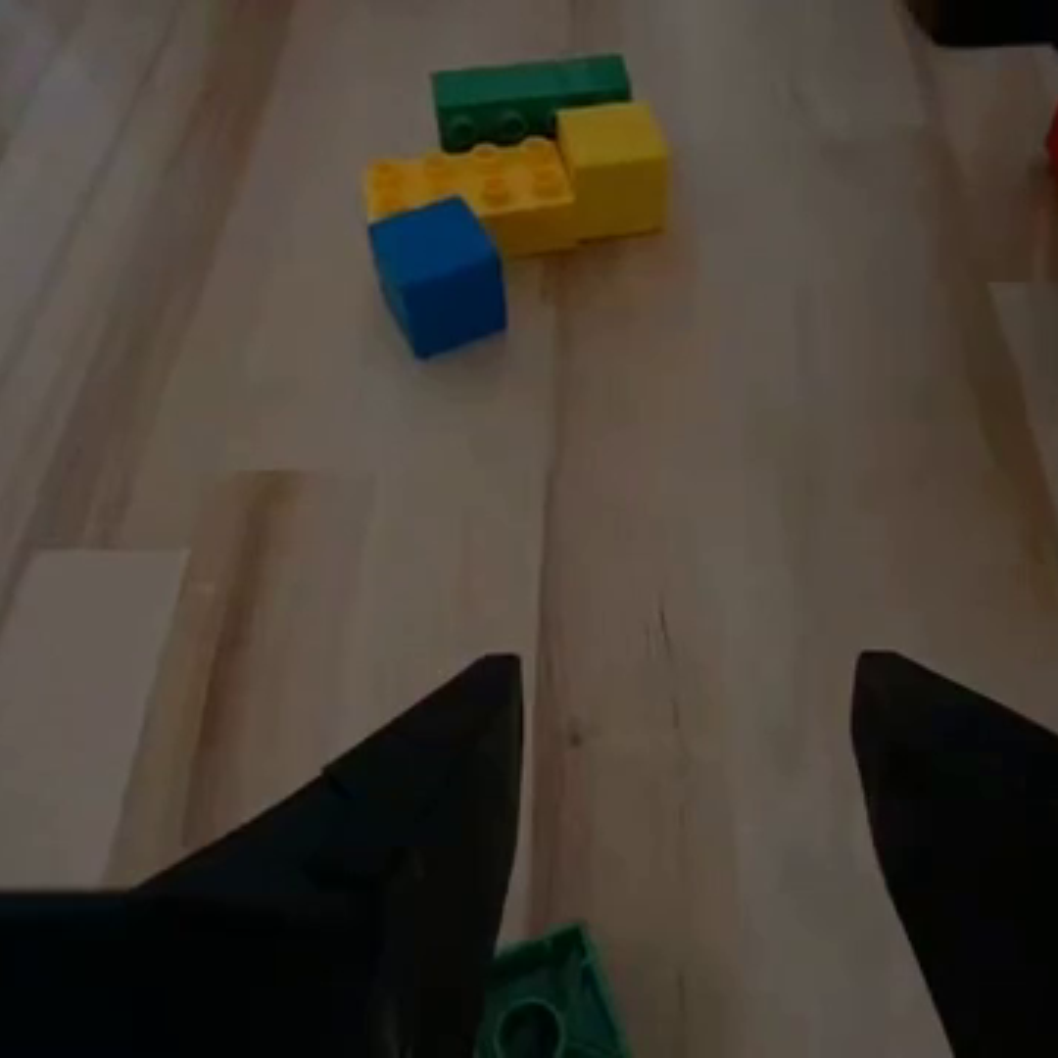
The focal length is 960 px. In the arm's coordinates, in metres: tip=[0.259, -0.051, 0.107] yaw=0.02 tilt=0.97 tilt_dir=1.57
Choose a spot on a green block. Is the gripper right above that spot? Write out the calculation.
Green block: at (542, 1018)
Where the gripper would land: (641, 938)
Gap right in the image: about -0.020 m
Gap up in the image: about -0.019 m
Image right, in the arm's axes = (cos(yaw), sin(yaw)) = (cos(0.02), sin(0.02)) = (1.000, 0.020)
Image up, in the arm's axes = (-sin(yaw), cos(yaw)) = (-0.020, 1.000)
Move = gap right * image right + gap up * image up = -0.020 * (1.000, 0.020) + (-0.019) * (-0.020, 1.000) = (-0.020, -0.019) m
New position = tip + move = (0.259, -0.051) + (-0.020, -0.019) = (0.239, -0.070) m
Length of the move = sqrt((-0.020)^2 + (-0.019)^2) = 0.028 m
Lined up (within 0.02 m)? 0.028 >= 0.02, so no
